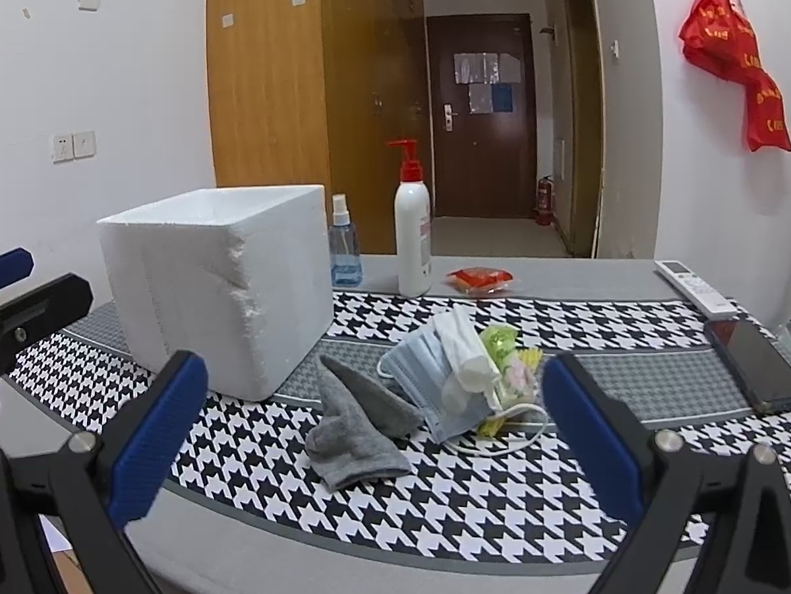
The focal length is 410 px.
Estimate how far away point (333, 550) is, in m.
0.182
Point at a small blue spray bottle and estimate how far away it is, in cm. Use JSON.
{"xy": [345, 251], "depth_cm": 57.4}
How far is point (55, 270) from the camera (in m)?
0.993
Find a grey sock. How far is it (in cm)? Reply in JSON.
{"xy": [357, 423], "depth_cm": 24.4}
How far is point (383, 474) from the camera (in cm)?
23.4
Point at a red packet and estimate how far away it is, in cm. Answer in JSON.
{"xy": [479, 279], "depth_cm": 51.1}
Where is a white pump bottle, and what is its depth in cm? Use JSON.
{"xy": [413, 231], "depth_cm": 50.2}
